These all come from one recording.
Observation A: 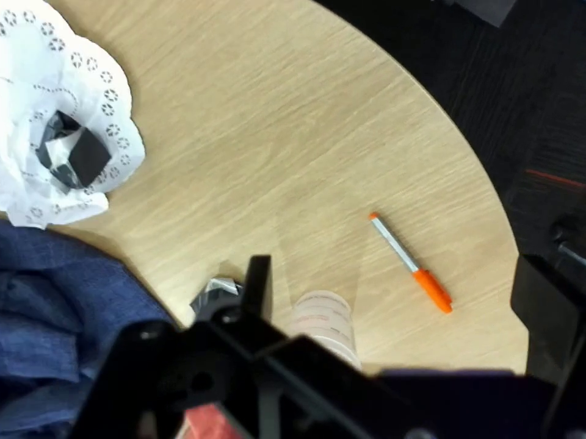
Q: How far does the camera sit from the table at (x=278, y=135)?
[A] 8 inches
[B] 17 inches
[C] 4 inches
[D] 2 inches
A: B
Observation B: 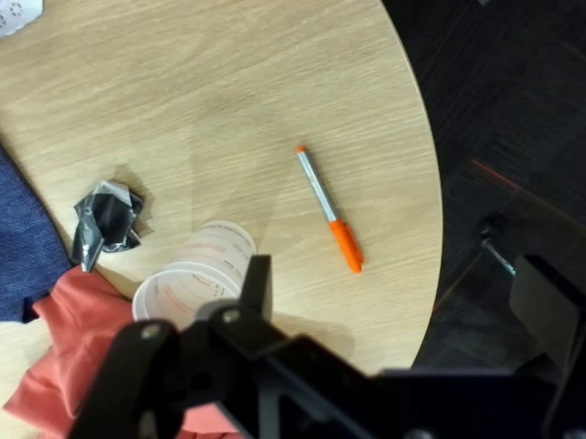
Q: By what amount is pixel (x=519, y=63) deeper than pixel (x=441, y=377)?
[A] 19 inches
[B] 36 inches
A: B
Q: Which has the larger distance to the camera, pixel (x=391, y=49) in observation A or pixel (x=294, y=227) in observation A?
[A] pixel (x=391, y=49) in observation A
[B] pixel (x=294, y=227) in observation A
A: A
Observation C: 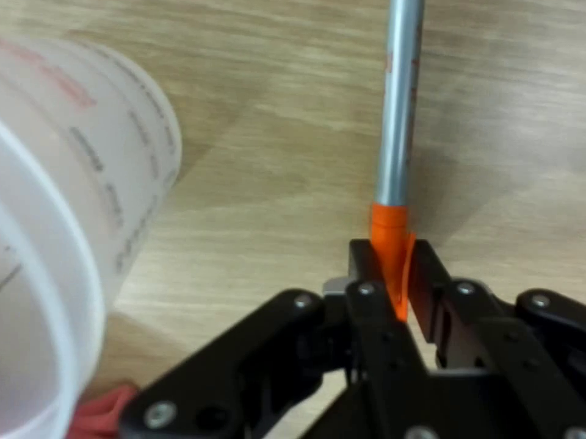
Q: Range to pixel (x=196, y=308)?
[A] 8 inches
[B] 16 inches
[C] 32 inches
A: A
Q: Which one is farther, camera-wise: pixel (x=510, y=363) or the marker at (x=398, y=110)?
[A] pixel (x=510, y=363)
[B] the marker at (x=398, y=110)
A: B
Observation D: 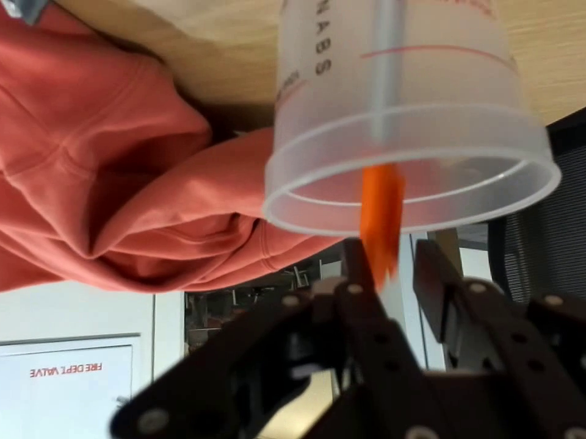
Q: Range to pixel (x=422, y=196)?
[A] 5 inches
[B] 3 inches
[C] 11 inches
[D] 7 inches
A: D
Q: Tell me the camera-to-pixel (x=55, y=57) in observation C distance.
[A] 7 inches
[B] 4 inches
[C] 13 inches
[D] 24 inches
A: B
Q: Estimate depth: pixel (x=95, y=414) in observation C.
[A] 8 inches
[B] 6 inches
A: A
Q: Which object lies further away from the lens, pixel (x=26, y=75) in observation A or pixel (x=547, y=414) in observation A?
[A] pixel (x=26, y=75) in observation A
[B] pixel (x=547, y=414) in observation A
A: A
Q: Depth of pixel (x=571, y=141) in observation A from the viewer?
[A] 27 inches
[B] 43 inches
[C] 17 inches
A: B
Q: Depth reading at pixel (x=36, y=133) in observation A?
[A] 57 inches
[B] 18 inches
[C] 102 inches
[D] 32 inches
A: B
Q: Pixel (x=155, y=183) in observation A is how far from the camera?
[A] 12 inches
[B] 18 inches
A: B
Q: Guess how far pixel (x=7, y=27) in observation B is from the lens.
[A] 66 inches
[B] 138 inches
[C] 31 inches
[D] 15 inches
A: D
